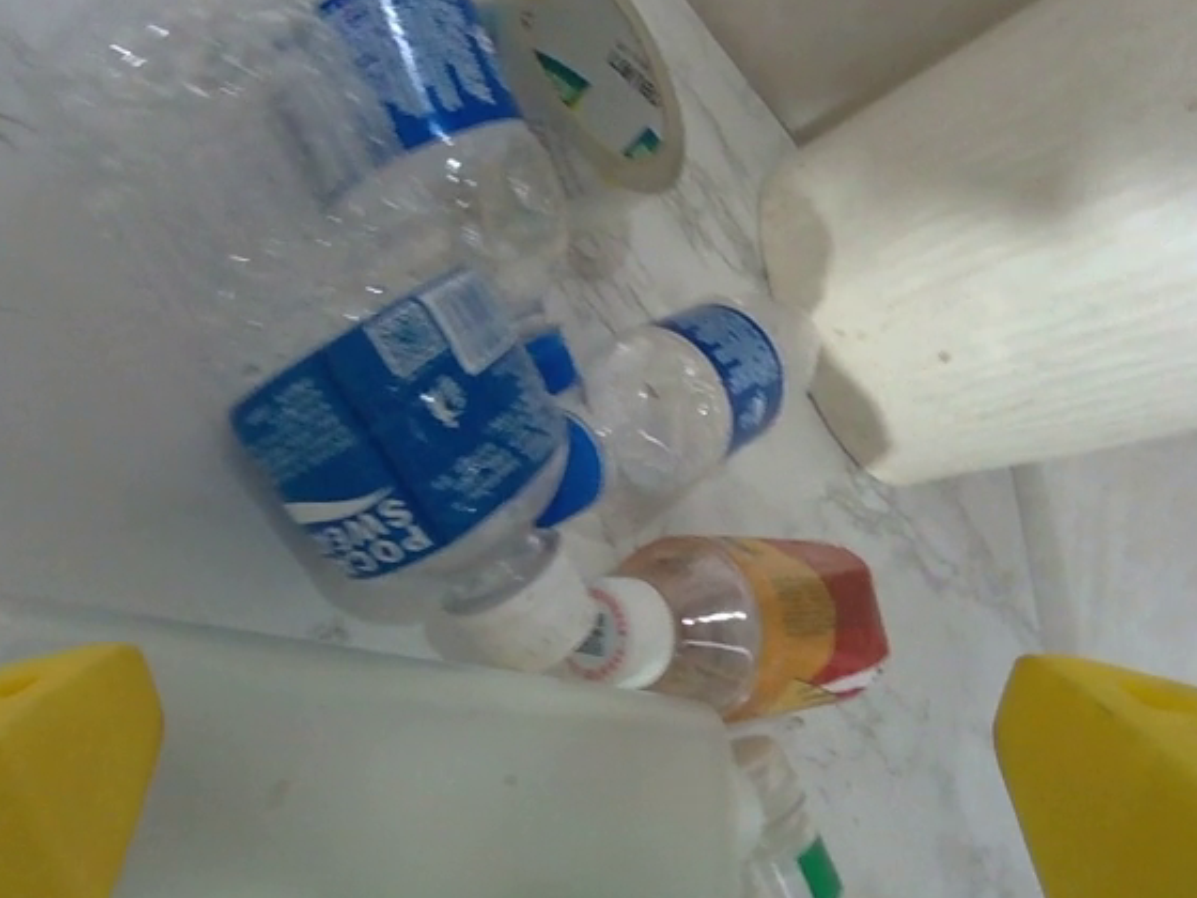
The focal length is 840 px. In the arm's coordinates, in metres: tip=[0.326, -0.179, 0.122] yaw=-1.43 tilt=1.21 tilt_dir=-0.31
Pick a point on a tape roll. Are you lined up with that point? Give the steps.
Tape roll: at (593, 82)
Spot straight below the gripper: (308, 732)
Gap right in the picture ~ 0.098 m
Gap up in the picture ~ 0.255 m
Picture right, in the arm's axes = (cos(yaw), sin(yaw)) = (cos(-1.43), sin(-1.43)) = (0.140, -0.990)
Picture up, in the arm's axes = (-sin(yaw), cos(yaw)) = (0.990, 0.140)
Move = gap right * picture right + gap up * picture up = 0.098 * (0.140, -0.990) + 0.255 * (0.990, 0.140) = (0.266, -0.061) m
Target = tip + move = (0.326, -0.179) + (0.266, -0.061) = (0.592, -0.240) m
Distance to move = sqrt(0.266**2 + (-0.061)**2) = 0.273 m
Lined up (within 0.02 m)? 0.273 >= 0.02, so no
